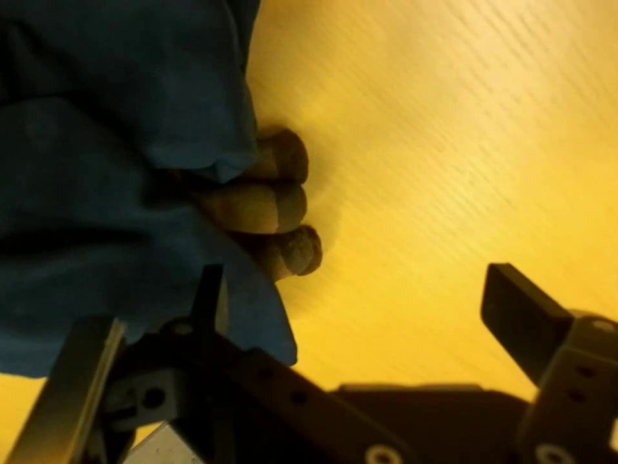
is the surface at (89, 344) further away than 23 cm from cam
No
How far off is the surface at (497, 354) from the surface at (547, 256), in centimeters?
Around 10.3 cm, point to point.
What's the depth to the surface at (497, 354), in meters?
Its depth is about 0.420 m.
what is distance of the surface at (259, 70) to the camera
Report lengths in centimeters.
It's about 27.1 cm away.
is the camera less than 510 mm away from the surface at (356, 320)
Yes
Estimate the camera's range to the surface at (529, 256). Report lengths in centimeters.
Roughly 36.5 cm.
